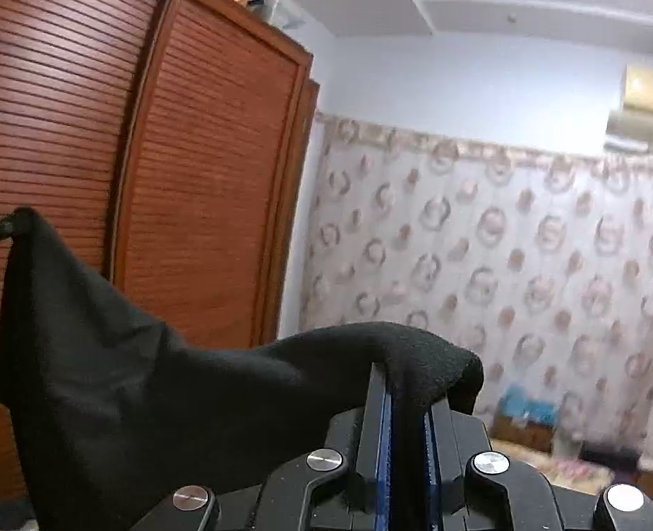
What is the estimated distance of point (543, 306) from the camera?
80.27 inches

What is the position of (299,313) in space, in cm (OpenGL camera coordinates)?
(-17.1, -30.1, -272.4)

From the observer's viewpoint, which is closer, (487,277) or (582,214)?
(582,214)

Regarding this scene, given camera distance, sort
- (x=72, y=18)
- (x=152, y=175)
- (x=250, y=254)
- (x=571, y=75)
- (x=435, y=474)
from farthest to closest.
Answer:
(x=571, y=75) > (x=250, y=254) > (x=152, y=175) > (x=72, y=18) > (x=435, y=474)

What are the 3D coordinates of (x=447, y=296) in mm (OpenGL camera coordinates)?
(652, -167, -2288)

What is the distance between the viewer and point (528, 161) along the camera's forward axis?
2058mm

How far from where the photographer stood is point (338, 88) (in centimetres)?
260.7

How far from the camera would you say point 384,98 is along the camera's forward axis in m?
2.461

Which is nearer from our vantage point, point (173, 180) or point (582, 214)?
point (173, 180)

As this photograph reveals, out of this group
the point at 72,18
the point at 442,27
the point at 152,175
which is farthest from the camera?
the point at 442,27

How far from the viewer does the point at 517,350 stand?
210.4 cm

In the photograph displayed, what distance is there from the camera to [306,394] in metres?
0.124

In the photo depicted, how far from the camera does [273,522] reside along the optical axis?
5.8cm

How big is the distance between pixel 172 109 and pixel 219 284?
2.045 ft

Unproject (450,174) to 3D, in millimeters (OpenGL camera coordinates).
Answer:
(663, 497, -2268)

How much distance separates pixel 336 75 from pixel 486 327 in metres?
1.797

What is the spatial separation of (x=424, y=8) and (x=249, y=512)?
2578 mm

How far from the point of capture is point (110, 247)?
1121 mm

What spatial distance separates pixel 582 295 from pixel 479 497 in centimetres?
225.2

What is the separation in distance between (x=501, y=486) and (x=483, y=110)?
243.4cm

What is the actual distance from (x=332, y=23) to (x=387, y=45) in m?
0.382

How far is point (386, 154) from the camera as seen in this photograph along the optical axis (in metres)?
2.437

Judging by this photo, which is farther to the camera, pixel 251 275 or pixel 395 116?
pixel 395 116
